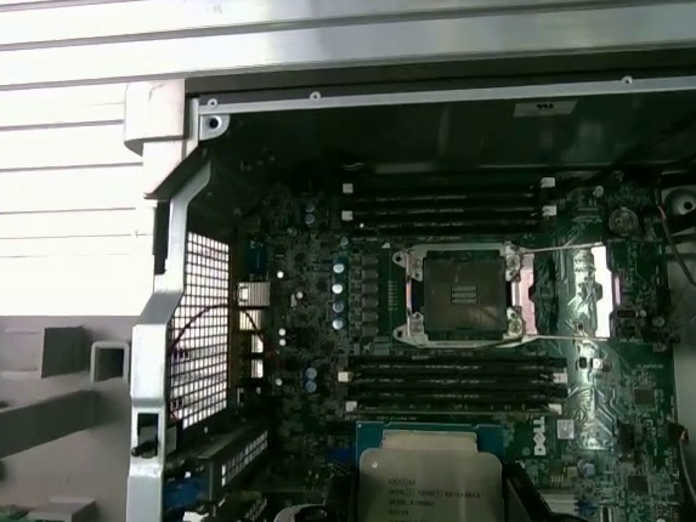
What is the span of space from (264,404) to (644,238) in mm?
301

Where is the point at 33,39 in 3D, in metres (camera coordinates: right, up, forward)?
(-0.290, 0.205, 0.446)

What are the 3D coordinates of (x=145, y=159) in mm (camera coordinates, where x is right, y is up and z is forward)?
(-98, 49, 233)

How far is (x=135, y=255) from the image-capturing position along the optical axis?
0.409 meters

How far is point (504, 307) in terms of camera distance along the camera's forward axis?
340 mm

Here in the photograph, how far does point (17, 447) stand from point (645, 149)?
452 mm

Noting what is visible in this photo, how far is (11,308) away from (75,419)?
124 millimetres

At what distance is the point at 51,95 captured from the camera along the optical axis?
1.436 feet

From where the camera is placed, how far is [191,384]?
27.6 cm

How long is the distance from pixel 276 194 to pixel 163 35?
0.629 ft

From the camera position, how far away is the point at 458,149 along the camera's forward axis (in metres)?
0.307

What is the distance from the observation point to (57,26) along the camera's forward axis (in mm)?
444

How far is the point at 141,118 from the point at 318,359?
0.669 feet

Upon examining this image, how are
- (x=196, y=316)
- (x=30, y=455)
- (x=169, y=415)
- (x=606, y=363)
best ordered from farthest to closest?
(x=30, y=455) → (x=606, y=363) → (x=196, y=316) → (x=169, y=415)

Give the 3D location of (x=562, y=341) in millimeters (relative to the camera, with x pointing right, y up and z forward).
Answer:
(152, -57, 336)

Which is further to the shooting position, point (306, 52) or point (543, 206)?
point (306, 52)

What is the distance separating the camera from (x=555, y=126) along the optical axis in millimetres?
257

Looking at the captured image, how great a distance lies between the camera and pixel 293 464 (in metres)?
0.346

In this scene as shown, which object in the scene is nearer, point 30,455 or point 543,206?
point 543,206

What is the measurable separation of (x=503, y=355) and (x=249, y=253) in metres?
0.199

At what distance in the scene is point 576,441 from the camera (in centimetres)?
32.7

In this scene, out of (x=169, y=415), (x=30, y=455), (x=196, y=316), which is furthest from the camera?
(x=30, y=455)
